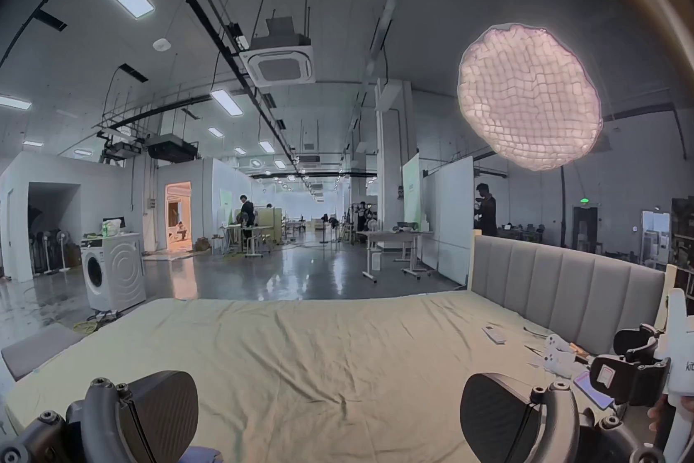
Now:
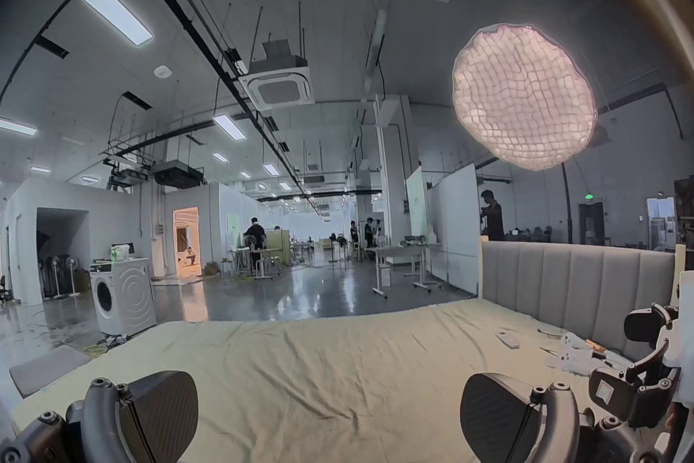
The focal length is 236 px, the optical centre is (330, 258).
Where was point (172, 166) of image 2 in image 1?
[166, 139]
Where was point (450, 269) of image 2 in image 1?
[440, 258]
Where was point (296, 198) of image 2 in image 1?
[290, 176]
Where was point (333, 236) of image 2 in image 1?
[325, 217]
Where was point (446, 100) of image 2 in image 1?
[449, 90]
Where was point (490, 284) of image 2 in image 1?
[480, 278]
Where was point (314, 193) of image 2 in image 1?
[309, 173]
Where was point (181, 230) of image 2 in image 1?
[173, 205]
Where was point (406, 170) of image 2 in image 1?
[403, 156]
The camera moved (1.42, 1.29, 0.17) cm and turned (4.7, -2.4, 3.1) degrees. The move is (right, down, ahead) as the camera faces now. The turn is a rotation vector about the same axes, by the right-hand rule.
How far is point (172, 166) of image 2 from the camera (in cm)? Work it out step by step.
Same point in image 1: (166, 139)
Lens distortion: too large to triangulate
Depth ~ 551.8 cm
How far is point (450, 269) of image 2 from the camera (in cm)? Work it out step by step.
Same point in image 1: (440, 258)
Lens distortion: too large to triangulate
Depth ~ 359.9 cm
